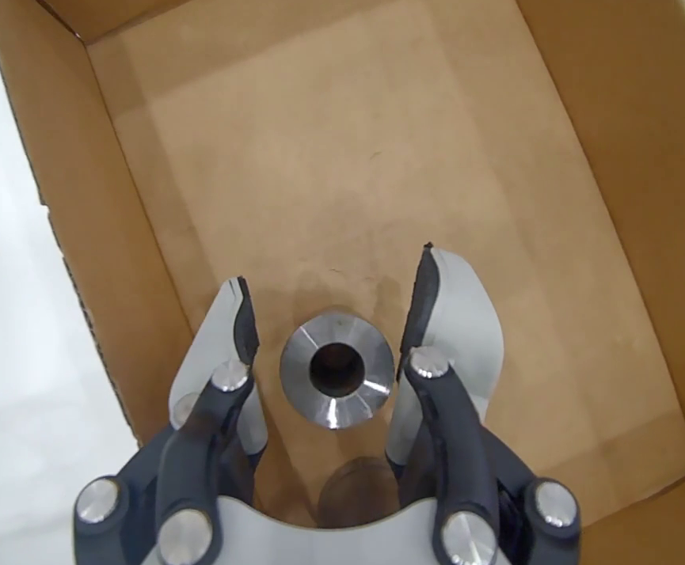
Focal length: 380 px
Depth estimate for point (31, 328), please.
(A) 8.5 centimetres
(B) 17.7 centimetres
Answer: B
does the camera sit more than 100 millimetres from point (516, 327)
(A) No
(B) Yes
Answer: B
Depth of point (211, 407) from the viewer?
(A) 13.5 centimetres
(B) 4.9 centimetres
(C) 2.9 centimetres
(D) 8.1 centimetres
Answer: D
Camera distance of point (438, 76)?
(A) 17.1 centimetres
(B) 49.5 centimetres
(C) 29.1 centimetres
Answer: A
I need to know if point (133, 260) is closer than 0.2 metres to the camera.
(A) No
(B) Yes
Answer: B
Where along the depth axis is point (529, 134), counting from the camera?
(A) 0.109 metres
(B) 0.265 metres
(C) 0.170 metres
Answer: C
